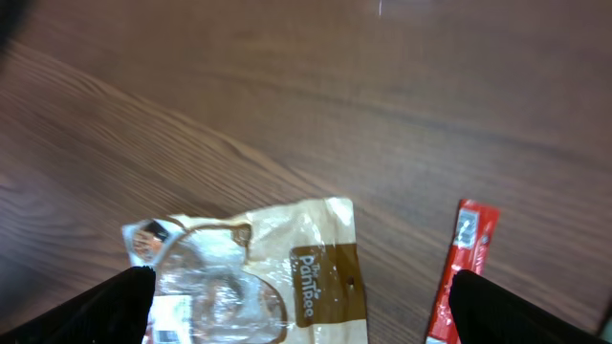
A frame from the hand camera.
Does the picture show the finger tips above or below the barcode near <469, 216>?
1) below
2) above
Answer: 1
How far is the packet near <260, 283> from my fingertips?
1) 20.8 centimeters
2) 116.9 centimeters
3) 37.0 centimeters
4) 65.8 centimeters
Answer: 1
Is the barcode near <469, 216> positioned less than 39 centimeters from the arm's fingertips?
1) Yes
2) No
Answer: 1
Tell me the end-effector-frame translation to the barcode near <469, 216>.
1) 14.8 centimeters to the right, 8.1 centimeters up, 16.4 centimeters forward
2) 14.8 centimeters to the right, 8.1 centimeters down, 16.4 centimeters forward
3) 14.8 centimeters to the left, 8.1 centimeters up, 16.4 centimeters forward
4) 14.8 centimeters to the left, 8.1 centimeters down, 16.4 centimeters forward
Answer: 2
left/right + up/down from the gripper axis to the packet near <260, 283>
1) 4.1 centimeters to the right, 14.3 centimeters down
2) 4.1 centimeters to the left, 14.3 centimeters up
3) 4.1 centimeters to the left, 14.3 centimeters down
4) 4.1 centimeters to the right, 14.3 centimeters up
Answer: 3
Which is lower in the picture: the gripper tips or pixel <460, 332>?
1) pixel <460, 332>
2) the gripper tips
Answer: 1
